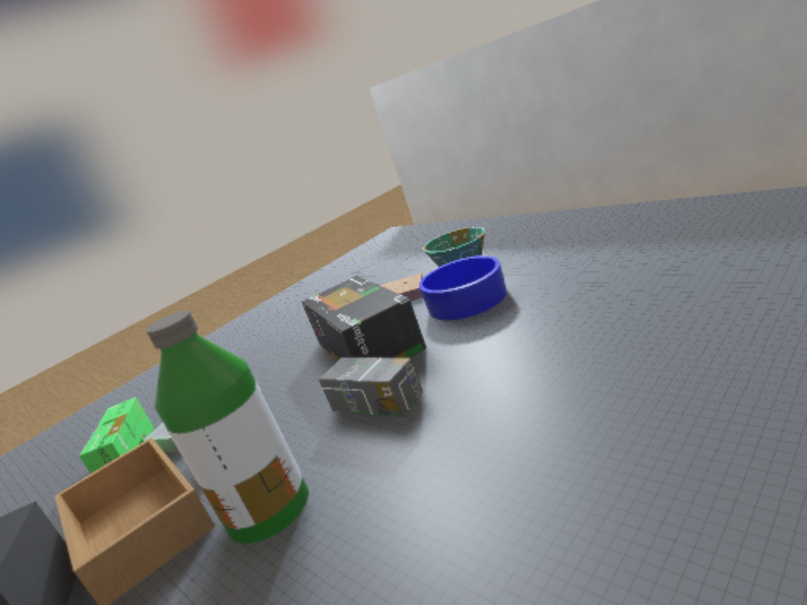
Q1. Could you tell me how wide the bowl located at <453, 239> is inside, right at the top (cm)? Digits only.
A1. 8

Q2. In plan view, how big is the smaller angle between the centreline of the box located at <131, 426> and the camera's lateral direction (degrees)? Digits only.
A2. 77

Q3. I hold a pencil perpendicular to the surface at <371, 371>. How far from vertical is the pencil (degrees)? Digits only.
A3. 0

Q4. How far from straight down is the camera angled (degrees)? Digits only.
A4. 70

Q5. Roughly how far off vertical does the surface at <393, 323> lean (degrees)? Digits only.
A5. 0

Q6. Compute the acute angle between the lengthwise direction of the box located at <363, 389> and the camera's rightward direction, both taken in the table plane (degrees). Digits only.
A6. 32

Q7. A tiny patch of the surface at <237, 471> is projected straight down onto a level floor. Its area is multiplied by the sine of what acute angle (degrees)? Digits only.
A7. 0

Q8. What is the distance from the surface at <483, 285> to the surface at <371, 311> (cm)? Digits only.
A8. 14

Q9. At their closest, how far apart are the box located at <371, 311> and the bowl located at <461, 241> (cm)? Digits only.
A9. 11

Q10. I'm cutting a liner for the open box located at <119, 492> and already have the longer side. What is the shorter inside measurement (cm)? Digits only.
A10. 8

